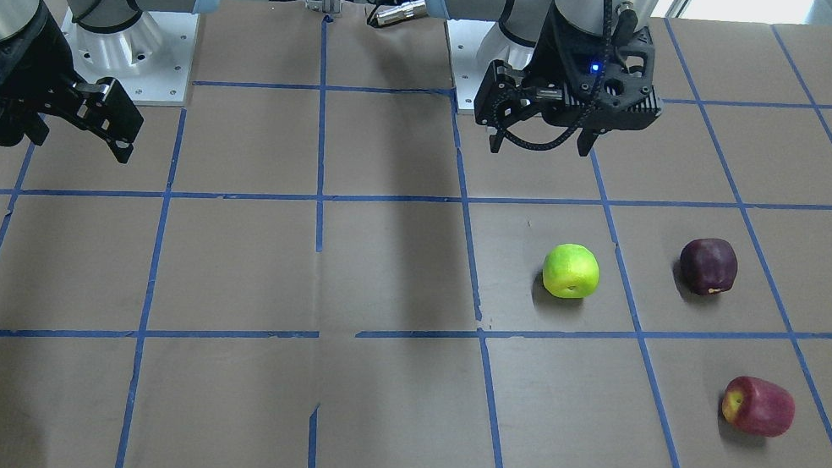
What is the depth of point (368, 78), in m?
1.102
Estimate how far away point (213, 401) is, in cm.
79.8
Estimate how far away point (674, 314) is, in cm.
89.7
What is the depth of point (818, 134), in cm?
109.0
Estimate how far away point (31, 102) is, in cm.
52.5
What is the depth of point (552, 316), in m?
0.884
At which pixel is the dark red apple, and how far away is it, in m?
(707, 265), 0.871 m
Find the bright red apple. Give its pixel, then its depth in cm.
(757, 405), 76.2 cm
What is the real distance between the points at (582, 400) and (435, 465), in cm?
22.9
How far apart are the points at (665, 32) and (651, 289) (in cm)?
61.3
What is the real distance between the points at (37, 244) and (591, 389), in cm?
84.9
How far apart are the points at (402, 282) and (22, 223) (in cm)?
59.8
